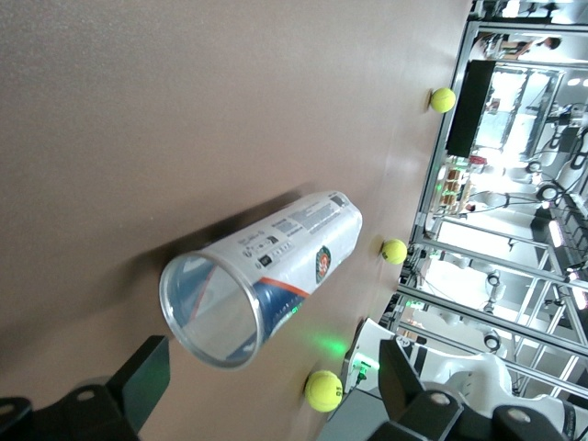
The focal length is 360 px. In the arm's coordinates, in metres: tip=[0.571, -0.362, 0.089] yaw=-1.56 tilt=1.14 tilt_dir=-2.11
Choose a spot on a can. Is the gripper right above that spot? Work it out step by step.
Can: pixel (230, 293)
Spot straight below the gripper: (130, 291)
Error right in the image: about 0.037 m
Error up in the image: about -0.015 m
Image right, in the arm's axes = (cos(yaw), sin(yaw)) = (cos(-1.56), sin(-1.56)) = (0.011, -1.000)
Image up, in the arm's axes = (-sin(yaw), cos(yaw)) = (1.000, 0.011)
Move = error right * image right + error up * image up = 0.037 * (0.011, -1.000) + (-0.015) * (1.000, 0.011) = (-0.015, -0.037) m
Goal = tip + move = (0.571, -0.362) + (-0.015, -0.037) = (0.556, -0.399) m
Distance to move = sqrt((-0.015)^2 + (-0.037)^2) = 0.040 m
Lined up (within 0.02 m)? 0.040 >= 0.02, so no
